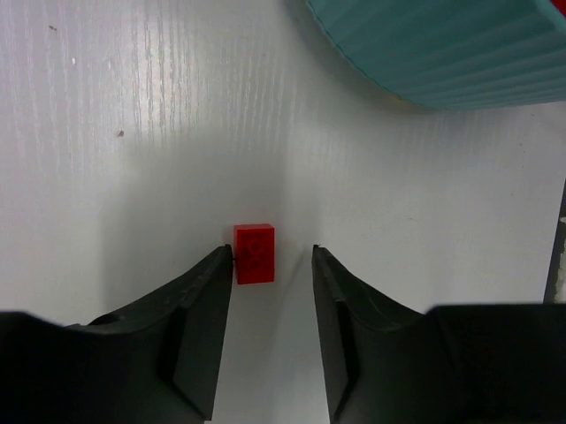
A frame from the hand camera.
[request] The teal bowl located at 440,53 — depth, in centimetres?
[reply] Approximately 9.4cm.
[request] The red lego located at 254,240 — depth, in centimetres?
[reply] Approximately 14.5cm.
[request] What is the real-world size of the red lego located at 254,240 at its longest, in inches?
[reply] Approximately 1.0in.
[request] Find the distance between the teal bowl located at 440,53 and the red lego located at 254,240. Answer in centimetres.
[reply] Approximately 9.4cm.
